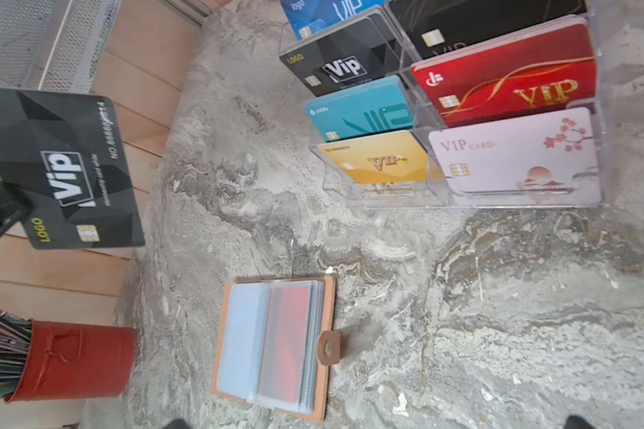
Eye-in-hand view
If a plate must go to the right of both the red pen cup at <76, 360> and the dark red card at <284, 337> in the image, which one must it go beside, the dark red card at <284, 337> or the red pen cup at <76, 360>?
the dark red card
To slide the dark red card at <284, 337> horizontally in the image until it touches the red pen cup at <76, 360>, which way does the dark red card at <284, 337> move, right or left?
left
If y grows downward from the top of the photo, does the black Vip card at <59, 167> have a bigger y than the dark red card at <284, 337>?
no
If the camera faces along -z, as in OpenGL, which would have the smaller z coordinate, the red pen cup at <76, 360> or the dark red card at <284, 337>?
the red pen cup
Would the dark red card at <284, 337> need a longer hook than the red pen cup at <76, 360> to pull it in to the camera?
no
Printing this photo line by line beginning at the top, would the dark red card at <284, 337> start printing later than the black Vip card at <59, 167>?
yes
